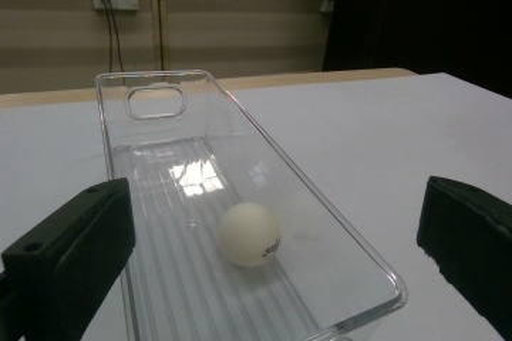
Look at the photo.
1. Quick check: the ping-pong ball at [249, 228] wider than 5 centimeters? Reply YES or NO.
NO
